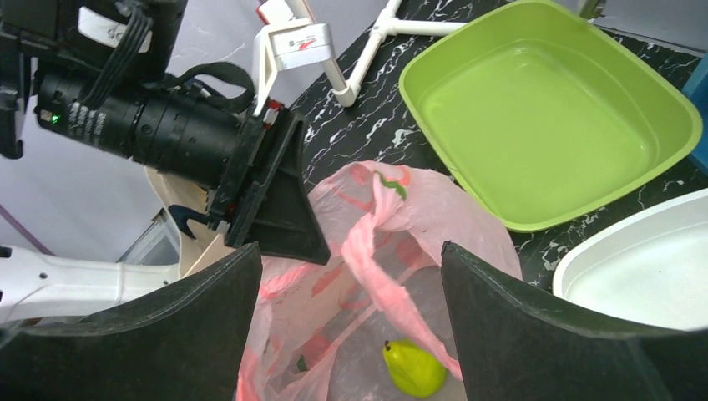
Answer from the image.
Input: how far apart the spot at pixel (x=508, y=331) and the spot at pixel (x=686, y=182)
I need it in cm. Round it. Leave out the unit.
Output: 55
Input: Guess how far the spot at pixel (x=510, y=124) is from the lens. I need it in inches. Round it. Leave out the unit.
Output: 23
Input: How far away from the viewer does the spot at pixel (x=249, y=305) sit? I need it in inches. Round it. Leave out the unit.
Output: 5
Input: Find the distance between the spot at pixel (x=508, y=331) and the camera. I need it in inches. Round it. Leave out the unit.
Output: 3
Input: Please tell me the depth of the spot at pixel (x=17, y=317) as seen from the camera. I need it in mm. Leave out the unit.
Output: 345
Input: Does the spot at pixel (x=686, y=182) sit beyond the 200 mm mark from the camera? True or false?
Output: true
